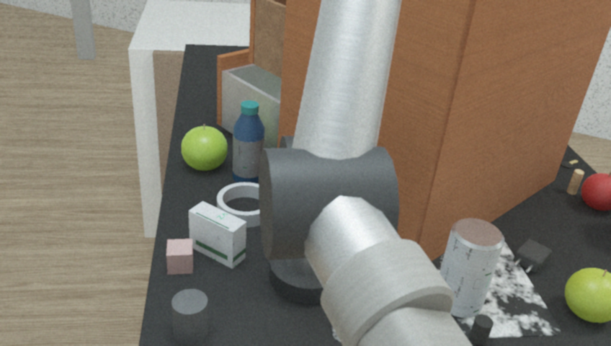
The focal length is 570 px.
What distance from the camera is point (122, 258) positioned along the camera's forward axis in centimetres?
212.0

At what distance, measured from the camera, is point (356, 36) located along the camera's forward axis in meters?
0.409

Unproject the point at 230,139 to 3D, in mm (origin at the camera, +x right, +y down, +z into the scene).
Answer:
(-148, -66, 1129)

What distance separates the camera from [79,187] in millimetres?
2483

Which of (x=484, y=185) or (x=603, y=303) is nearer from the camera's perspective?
(x=603, y=303)

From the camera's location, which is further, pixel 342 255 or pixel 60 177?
pixel 60 177

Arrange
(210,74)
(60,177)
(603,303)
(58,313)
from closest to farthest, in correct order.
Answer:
(603,303) < (210,74) < (58,313) < (60,177)

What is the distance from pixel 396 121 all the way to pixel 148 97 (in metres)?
1.353

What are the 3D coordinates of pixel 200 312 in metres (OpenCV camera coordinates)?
(-0.123, 0.164, 0.669)

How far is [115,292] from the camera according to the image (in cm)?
197.1

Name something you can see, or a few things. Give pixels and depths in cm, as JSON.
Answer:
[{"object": "cap", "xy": [481, 329], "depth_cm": 70.8}, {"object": "cube", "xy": [179, 256], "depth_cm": 77.5}, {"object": "can", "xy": [470, 264], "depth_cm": 70.8}, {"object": "bottle", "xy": [248, 143], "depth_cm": 95.0}]

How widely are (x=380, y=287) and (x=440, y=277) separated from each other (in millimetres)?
42

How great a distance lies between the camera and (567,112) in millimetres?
970

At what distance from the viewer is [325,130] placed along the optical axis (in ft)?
1.299

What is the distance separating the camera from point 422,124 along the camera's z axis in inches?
28.23

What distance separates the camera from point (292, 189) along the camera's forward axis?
0.373 m

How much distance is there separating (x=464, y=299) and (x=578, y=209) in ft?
1.324

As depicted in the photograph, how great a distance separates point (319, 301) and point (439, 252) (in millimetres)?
217
